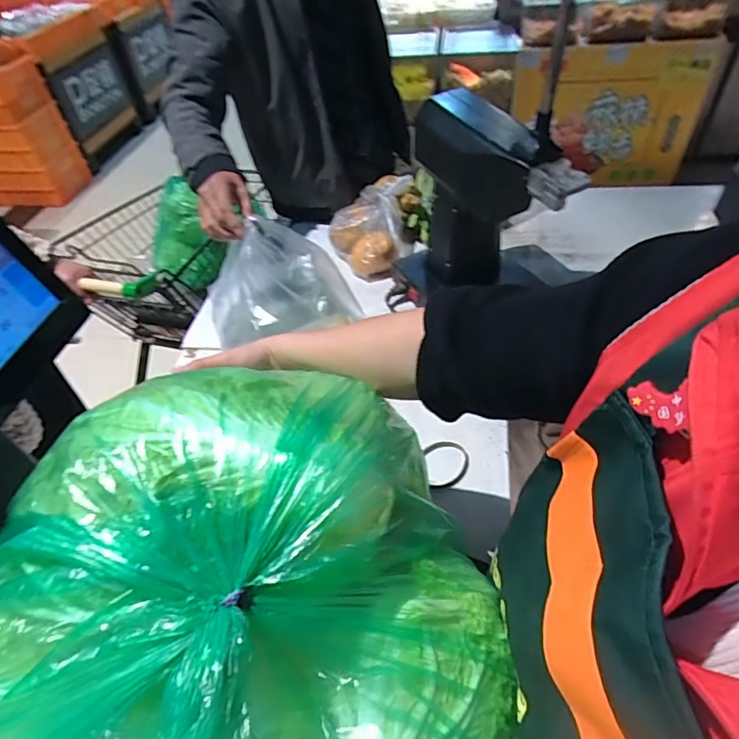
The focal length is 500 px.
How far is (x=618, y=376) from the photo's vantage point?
0.863ft

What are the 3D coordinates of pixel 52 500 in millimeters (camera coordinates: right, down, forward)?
(-201, 83, 314)

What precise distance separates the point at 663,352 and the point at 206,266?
1.211 meters

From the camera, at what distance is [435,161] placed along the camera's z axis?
0.788 metres

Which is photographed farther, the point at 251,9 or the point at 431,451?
the point at 251,9

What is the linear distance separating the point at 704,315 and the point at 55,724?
397 millimetres

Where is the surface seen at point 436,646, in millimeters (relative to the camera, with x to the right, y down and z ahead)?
(42, 174, 312)

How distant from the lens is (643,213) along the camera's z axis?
1.087 meters

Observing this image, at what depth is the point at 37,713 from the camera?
27.5cm

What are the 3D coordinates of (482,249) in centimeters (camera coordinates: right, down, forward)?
(19.9, -21.2, 87.2)

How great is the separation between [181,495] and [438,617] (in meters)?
0.184

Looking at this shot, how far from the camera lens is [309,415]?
0.365 m

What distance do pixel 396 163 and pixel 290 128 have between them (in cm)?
29.7

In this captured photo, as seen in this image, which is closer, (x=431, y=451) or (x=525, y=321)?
(x=525, y=321)

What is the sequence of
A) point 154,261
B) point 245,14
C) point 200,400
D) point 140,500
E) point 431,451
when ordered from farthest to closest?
point 154,261 → point 245,14 → point 431,451 → point 200,400 → point 140,500

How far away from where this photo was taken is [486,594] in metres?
0.348

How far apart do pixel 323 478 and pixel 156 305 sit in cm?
112.7

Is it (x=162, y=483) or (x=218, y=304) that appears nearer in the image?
(x=162, y=483)

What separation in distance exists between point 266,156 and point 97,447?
0.948 metres

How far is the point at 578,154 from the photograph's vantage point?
219.4 centimetres

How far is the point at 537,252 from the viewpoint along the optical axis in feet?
3.484

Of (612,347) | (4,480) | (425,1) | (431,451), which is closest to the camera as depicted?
(612,347)

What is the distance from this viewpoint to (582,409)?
29.5cm
